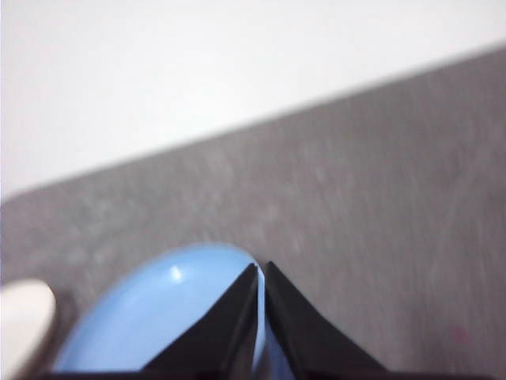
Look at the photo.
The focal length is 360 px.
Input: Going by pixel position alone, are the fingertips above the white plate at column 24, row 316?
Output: Yes
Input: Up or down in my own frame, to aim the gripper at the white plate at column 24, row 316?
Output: Down
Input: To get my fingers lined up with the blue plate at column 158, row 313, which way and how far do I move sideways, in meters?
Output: Left by 0.099 m
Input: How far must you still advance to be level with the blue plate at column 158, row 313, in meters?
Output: 0.179 m
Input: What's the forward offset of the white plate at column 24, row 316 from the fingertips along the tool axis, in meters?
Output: 0.227 m
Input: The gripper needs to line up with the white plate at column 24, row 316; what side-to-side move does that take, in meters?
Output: Left by 0.271 m
